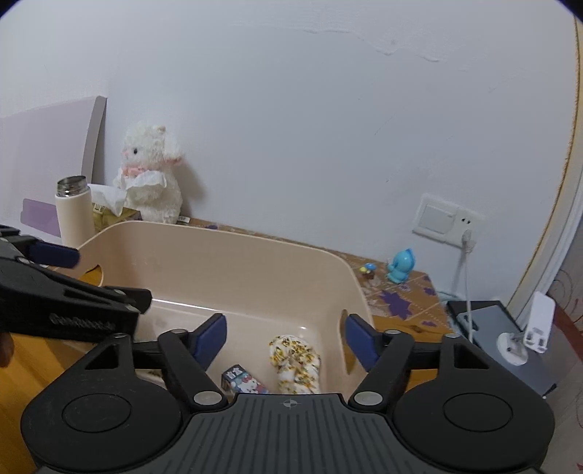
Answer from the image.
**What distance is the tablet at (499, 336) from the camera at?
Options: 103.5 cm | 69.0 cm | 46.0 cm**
46.0 cm

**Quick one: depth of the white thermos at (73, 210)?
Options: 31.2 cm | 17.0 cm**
31.2 cm

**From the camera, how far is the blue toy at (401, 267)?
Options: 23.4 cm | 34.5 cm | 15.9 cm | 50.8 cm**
50.8 cm

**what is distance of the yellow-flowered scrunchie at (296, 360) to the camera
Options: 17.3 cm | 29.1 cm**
29.1 cm

